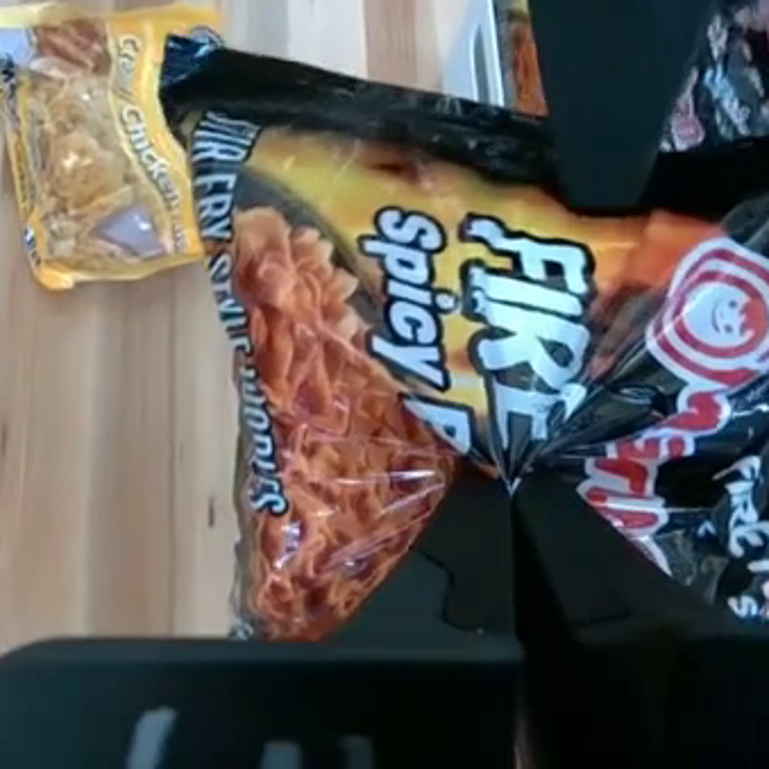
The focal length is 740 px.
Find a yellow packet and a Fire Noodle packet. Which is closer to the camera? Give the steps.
Yellow packet: pixel (98, 159), depth: about 31.2 cm
Fire Noodle packet: pixel (470, 327), depth: about 10.4 cm
Comparison: 10.4 < 31.2
Closer to the camera: Fire Noodle packet
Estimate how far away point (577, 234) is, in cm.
10.9
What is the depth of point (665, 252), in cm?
10.8
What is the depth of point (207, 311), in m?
0.35
